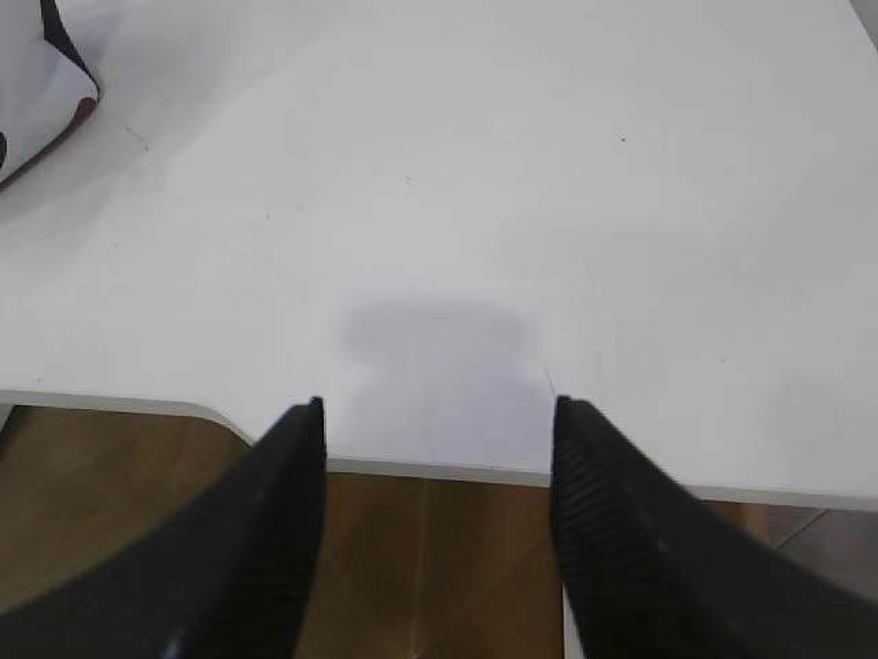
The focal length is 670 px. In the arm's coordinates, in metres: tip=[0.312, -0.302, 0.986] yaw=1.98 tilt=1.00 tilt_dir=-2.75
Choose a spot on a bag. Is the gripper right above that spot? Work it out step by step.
Bag: at (50, 92)
Where the gripper would land: (421, 619)
Error right in the picture ≈ -0.242 m
Error up in the picture ≈ 0.319 m
Picture right, in the arm's axes = (cos(yaw), sin(yaw)) = (cos(1.98), sin(1.98)) = (-0.398, 0.917)
Picture up, in the arm's axes = (-sin(yaw), cos(yaw)) = (-0.917, -0.398)
Move = error right × picture right + error up × picture up = -0.242 × (-0.398, 0.917) + 0.319 × (-0.917, -0.398) = (-0.196, -0.349) m
New position = tip + move = (0.312, -0.302) + (-0.196, -0.349) = (0.116, -0.651) m
Distance to move = √((-0.196)² + (-0.349)²) = 0.400 m
Lined up (within 0.02 m)? 0.400 ≥ 0.02, so no
